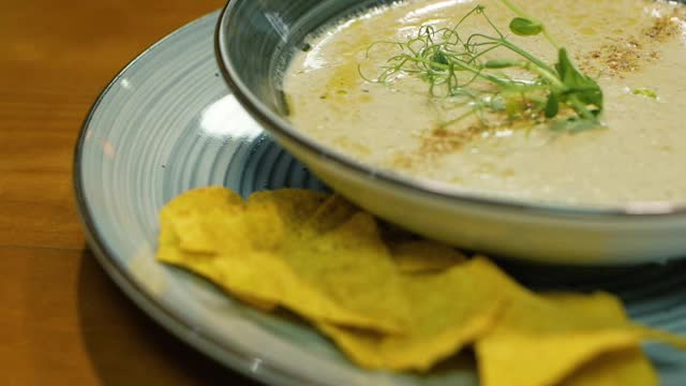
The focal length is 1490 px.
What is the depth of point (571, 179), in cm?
45.4
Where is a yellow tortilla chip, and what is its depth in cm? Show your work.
Position in the image: (284, 256)
Edge pixels: (162, 213), (404, 299)
Size in the image = √((404 − 162)² + (299 − 213)²) = 257 px
Actual size ≈ 7.5 cm
Depth = focal length × actual size ÷ size in the image = 1490 × 7.5 ÷ 257 = 43.5 cm
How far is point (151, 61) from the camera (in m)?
0.562
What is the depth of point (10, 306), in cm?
46.8
